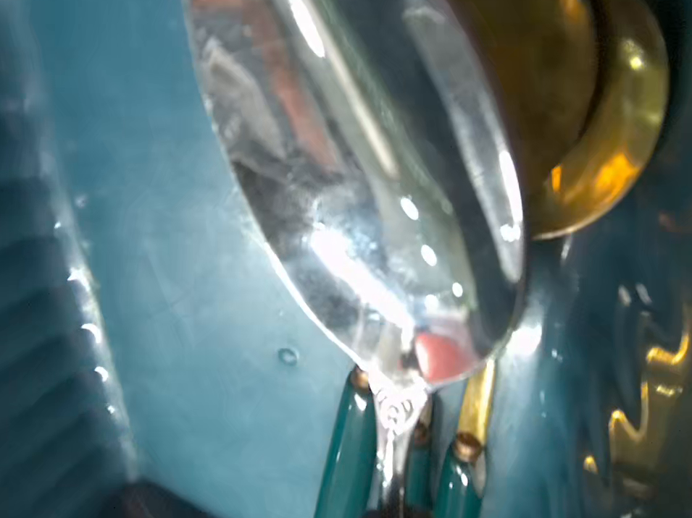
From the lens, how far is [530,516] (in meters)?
0.119

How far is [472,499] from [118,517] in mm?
145

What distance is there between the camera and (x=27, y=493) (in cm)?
16.0

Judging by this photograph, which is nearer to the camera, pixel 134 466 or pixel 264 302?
pixel 264 302

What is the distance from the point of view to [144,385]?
0.544ft

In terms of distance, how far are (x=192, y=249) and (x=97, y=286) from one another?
0.135ft

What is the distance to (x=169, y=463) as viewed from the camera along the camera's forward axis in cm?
18.1

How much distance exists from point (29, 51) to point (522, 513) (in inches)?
6.34

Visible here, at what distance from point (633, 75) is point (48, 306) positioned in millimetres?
155

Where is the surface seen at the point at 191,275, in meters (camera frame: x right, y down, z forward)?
(-0.041, 0.004, 0.136)

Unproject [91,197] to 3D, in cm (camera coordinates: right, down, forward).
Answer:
(-6.7, -1.5, 13.8)

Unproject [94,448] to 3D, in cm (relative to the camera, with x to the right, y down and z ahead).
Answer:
(-8.6, 6.1, 17.9)

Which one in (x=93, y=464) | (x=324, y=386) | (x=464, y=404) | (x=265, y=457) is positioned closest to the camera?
(x=464, y=404)

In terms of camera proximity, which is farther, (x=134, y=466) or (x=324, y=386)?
(x=134, y=466)

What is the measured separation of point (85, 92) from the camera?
0.404ft

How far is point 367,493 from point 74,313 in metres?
0.101

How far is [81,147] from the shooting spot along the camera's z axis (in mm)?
131

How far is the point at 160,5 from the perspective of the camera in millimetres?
106

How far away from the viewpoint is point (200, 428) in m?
0.165

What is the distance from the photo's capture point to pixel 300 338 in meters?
0.132

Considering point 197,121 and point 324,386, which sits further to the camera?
point 324,386

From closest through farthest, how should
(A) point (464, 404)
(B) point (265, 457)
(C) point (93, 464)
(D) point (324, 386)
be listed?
(A) point (464, 404), (D) point (324, 386), (B) point (265, 457), (C) point (93, 464)
